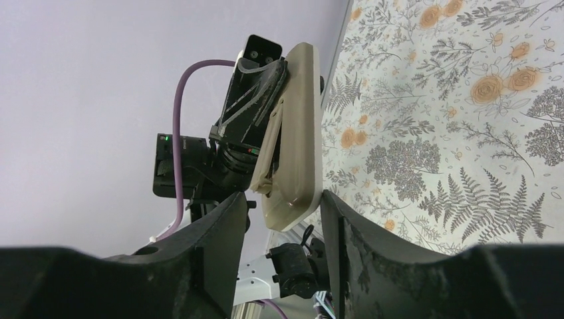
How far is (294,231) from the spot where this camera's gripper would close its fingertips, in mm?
621

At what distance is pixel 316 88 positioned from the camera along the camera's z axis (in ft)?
0.60

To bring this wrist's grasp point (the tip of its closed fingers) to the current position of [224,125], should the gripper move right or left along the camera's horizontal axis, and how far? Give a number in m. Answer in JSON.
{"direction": "left", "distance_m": 0.047}

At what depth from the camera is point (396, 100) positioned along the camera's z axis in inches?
20.51

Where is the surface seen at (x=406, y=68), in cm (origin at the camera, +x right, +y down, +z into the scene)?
(21.8, -17.0, 51.4)

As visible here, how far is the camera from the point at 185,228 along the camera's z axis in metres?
0.10

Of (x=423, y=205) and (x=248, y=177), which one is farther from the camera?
(x=423, y=205)

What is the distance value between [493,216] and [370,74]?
0.35 meters

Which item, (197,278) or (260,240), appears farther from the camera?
(260,240)

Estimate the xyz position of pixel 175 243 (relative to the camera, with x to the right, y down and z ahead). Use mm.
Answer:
(-31, 23, 81)

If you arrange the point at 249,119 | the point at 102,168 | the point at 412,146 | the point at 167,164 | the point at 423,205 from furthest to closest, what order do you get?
the point at 102,168 > the point at 412,146 > the point at 423,205 > the point at 167,164 > the point at 249,119

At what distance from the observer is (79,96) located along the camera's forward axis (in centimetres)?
58.9

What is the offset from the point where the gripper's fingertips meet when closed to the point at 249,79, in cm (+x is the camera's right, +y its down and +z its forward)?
(-3.0, -9.3, 10.7)

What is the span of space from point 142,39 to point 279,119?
0.58 m

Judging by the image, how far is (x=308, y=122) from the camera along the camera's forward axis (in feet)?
0.53

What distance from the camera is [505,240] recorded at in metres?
0.34

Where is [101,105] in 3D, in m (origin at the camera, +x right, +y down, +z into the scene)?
(-0.392, -0.123, 0.610)

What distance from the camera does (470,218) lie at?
0.38 meters

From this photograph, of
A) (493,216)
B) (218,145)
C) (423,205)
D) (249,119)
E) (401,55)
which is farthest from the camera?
(401,55)

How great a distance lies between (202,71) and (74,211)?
0.43 m

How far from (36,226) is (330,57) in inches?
30.92

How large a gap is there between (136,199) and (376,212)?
54.6 cm

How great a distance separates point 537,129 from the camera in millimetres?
328

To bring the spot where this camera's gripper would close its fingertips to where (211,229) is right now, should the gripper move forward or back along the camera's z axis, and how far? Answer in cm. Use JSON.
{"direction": "back", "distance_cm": 5.7}

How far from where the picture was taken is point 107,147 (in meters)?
0.63

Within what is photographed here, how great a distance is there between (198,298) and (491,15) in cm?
50.8

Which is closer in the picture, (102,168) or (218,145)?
(218,145)
